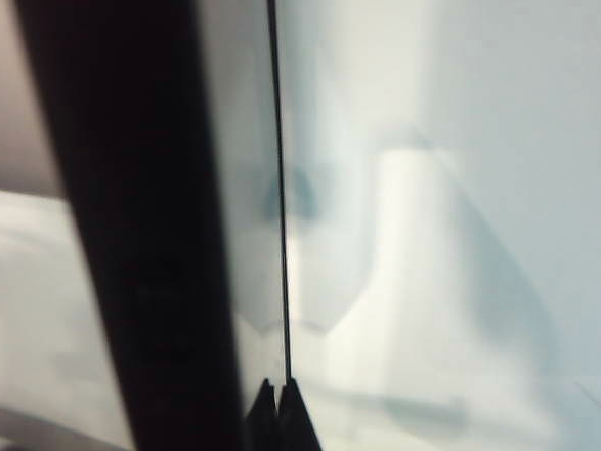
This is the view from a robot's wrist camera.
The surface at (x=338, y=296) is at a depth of 17.9 centimetres.
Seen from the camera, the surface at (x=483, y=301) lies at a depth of 15.9 centimetres.
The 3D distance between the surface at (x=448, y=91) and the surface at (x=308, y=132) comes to 4.6 centimetres.
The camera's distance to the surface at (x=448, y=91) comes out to 13.5 centimetres.
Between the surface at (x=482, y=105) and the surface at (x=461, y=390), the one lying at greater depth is the surface at (x=461, y=390).
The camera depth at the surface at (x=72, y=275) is 22.0 centimetres.
